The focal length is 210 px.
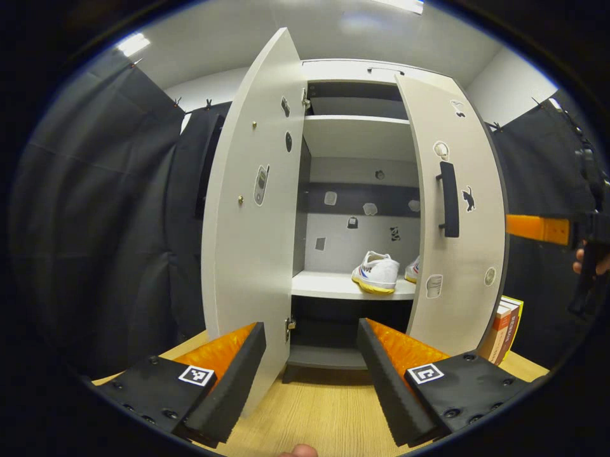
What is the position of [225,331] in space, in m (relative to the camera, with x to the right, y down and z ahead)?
(-0.077, 0.112, 0.161)

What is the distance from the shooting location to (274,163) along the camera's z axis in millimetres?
282

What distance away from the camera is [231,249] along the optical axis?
18.2 cm

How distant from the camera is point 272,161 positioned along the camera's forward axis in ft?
0.903

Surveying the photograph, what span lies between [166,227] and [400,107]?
3.764 ft

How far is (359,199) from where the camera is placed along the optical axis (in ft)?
2.280

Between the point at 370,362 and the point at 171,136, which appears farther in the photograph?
the point at 171,136

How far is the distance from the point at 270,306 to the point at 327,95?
70.0 centimetres

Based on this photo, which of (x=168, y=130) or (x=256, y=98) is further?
(x=168, y=130)

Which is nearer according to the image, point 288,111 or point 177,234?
point 288,111

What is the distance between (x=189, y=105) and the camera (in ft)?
3.065

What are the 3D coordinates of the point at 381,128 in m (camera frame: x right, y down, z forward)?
(0.212, -0.321, 0.479)

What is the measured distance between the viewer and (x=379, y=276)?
0.364 meters

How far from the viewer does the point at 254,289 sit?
0.235 meters

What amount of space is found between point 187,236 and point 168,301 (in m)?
0.398

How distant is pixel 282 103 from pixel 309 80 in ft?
1.093

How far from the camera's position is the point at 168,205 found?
83.3cm

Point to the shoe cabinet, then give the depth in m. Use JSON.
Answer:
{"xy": [358, 136], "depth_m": 0.547}

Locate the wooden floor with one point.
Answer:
(317,412)
